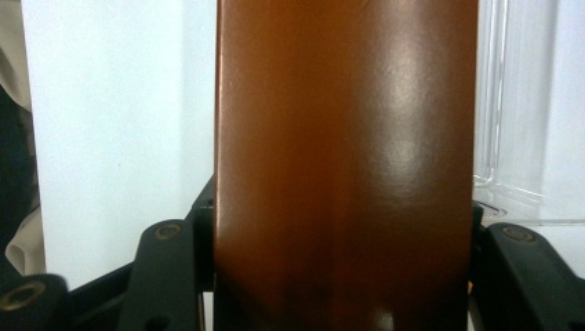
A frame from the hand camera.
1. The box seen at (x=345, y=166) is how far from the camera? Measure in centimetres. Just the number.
6.8
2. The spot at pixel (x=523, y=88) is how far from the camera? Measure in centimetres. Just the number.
19.6
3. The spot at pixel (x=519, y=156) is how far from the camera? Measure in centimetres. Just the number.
20.1
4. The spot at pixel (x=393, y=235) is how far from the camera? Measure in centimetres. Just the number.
6.9
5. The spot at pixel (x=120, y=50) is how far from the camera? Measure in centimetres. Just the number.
20.2
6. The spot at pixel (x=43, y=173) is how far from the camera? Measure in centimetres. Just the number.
21.2
